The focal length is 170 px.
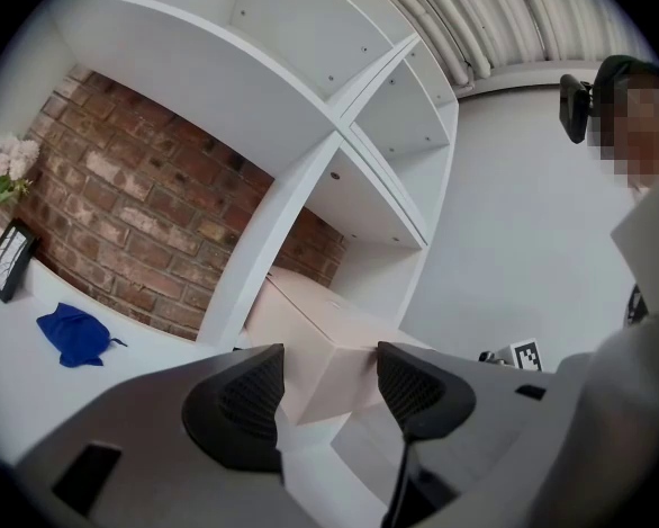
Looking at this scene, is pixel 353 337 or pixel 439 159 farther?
pixel 439 159

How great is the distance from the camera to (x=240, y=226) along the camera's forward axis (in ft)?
1.303

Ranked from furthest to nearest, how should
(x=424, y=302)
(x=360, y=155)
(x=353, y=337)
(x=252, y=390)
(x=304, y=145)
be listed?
(x=424, y=302) → (x=304, y=145) → (x=360, y=155) → (x=353, y=337) → (x=252, y=390)

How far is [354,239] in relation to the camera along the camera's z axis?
0.455m

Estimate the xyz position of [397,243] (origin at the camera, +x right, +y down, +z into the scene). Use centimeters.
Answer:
(14.7, -4.4, 34.9)

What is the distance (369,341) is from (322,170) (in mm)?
165

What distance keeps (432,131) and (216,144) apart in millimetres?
559

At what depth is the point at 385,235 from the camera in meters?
0.346

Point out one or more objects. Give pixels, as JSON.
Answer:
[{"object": "box", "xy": [310, 332]}]

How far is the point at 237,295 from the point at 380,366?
5.33 inches

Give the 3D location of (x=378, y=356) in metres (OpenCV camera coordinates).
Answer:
(0.030, 0.057, 0.094)

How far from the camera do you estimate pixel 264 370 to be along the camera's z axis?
0.229 ft

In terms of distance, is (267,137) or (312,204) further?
(312,204)

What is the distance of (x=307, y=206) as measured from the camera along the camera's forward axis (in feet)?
1.273

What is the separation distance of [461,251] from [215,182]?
0.815 metres

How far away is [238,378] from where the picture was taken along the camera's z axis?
52 mm

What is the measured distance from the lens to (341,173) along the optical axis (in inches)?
8.57

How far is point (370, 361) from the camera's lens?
0.318ft
